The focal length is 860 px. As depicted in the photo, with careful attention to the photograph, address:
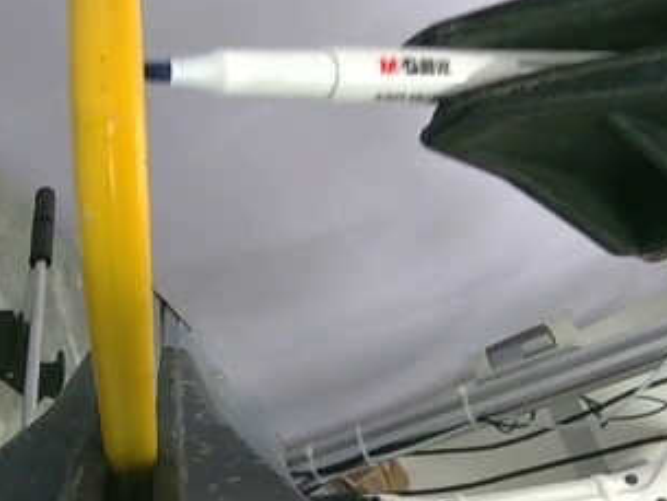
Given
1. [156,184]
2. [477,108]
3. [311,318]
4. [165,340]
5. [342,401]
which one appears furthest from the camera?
[342,401]

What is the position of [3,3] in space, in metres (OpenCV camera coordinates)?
(-0.211, -0.159, 0.524)

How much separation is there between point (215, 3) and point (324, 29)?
0.255ft

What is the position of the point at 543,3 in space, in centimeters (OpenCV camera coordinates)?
(3.9, -4.7, 17.3)

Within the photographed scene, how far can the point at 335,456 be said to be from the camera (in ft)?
2.838

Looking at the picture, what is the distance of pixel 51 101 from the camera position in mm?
578

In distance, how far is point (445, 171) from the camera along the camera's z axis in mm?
699

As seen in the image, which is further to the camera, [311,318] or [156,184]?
[311,318]

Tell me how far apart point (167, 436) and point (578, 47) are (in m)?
0.119

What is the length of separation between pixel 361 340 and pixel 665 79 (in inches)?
25.96

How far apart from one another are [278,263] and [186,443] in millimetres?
632

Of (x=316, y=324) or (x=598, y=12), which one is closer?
(x=598, y=12)

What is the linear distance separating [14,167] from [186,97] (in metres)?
0.136

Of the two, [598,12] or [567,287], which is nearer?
[598,12]

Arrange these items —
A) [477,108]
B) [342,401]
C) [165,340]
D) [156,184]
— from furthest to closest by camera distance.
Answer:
[342,401] > [165,340] > [156,184] > [477,108]

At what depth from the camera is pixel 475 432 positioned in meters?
0.847

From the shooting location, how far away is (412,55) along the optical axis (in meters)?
0.160

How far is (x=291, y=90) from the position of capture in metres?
0.149

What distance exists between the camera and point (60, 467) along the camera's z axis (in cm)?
8.9

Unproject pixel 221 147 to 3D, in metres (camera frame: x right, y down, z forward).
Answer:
(-0.084, -0.077, 0.639)

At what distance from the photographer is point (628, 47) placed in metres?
0.184

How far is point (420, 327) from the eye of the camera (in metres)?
0.819
